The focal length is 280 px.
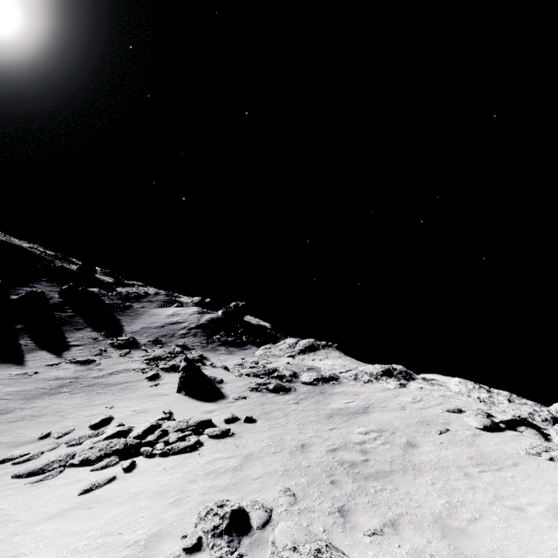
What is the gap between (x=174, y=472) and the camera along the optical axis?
916 centimetres

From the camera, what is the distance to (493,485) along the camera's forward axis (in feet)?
26.7

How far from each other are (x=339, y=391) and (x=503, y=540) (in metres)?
13.4

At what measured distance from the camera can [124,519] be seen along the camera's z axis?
6949 mm

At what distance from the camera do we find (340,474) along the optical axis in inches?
340

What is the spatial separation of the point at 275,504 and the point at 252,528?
97 centimetres

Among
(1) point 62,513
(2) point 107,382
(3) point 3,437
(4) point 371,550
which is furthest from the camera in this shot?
(2) point 107,382

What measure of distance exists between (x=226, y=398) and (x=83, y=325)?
26221 mm

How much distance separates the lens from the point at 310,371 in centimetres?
2408

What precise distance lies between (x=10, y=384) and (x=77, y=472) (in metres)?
15.8

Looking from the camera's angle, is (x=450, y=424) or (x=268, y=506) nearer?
(x=268, y=506)

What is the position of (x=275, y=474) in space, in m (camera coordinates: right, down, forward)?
(-0.12, 6.00, 8.55)

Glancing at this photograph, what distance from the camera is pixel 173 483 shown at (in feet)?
27.9

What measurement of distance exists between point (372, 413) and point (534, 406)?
32.1 feet

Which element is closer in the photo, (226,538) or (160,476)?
(226,538)

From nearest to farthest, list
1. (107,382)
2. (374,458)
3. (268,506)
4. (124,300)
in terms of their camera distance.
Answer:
(268,506)
(374,458)
(107,382)
(124,300)

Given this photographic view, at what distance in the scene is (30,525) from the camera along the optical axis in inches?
277

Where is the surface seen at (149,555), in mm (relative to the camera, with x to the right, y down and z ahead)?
(-2648, 5662, 5707)

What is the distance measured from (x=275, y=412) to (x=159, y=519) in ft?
28.6

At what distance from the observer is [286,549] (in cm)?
539

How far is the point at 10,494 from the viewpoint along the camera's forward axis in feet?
28.6

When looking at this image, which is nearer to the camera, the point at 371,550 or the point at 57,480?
the point at 371,550

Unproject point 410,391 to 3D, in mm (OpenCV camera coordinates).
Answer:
(8958, 7649, 19047)
